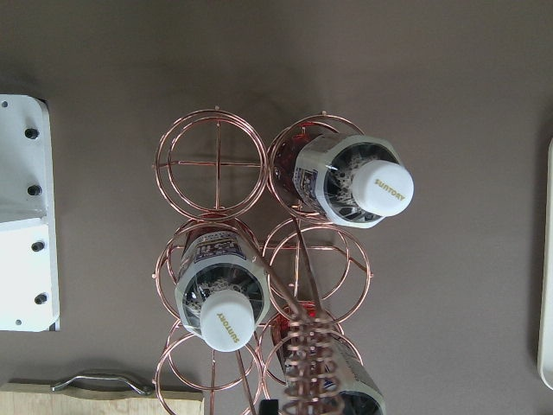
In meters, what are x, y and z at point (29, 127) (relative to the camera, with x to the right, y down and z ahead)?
(-0.259, -0.086, 0.421)

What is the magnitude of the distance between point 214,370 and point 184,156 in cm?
24.7

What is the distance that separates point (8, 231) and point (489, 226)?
1.627ft

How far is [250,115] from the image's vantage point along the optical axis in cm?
42.6

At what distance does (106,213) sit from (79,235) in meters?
0.04

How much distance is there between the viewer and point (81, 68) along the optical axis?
422mm

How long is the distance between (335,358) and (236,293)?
0.11 meters

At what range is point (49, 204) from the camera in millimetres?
436

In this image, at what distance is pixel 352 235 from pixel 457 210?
0.380 ft

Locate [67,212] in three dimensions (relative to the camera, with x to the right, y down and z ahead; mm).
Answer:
(-231, 3, 443)

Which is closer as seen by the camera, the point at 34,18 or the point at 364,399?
the point at 364,399

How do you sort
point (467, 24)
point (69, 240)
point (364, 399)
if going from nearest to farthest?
point (364, 399) → point (467, 24) → point (69, 240)

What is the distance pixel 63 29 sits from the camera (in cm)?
41.7

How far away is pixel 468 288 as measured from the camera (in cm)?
44.8

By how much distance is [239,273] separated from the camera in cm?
25.4

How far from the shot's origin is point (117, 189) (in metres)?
0.44

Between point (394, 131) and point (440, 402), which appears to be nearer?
point (394, 131)

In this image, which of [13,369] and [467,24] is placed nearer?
[467,24]

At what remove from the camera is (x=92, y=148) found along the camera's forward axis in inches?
17.06

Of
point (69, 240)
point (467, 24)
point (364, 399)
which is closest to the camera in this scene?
point (364, 399)

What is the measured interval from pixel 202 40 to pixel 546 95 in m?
0.36

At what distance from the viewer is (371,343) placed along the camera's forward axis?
0.46 metres

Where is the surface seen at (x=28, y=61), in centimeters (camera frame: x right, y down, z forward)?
(-26.2, -15.6, 42.2)
